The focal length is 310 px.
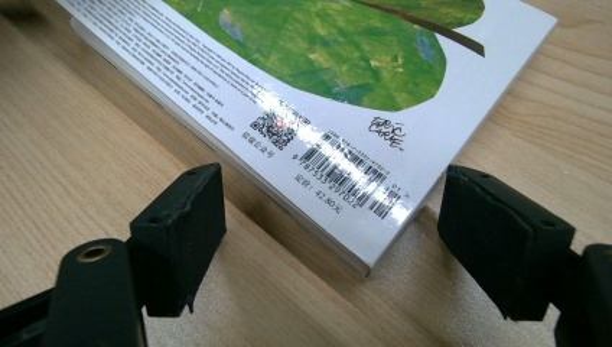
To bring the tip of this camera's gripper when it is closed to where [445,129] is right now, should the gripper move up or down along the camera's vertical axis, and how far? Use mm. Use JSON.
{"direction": "up", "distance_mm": 21}

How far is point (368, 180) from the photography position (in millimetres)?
97

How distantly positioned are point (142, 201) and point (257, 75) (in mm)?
62

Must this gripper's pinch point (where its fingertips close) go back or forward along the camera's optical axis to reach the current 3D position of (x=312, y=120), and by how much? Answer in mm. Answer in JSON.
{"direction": "back", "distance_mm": 18}

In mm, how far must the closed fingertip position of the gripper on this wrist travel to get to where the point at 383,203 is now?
24

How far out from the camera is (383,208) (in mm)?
93

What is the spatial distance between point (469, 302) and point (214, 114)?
0.101m

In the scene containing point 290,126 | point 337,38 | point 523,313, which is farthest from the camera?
point 337,38

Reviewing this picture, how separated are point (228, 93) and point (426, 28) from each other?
0.081m

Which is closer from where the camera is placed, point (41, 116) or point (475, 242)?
point (475, 242)

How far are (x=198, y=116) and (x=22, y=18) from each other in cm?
14.3

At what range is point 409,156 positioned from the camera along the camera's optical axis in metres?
0.098

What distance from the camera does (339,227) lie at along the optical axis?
0.091m

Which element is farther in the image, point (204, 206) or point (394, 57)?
point (394, 57)

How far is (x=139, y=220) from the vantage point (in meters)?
0.063

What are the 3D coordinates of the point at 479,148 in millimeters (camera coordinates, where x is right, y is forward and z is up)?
(65, 117, 9)

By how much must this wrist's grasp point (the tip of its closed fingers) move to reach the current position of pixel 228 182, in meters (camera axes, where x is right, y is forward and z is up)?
(-0.037, 0.003, 0.003)

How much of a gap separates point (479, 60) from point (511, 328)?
0.299 ft

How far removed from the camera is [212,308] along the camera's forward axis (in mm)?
95

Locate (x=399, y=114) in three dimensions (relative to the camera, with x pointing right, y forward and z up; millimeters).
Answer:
(32, 107, 20)

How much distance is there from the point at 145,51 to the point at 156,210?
0.086m

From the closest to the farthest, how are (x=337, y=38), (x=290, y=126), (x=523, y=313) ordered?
(x=523, y=313), (x=290, y=126), (x=337, y=38)

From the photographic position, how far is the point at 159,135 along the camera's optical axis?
0.417ft

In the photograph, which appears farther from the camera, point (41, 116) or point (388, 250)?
point (41, 116)

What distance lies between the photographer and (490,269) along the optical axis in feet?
0.235

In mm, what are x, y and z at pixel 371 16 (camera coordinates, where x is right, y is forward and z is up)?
(27, 125, 63)

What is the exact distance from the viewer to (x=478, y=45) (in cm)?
11.9
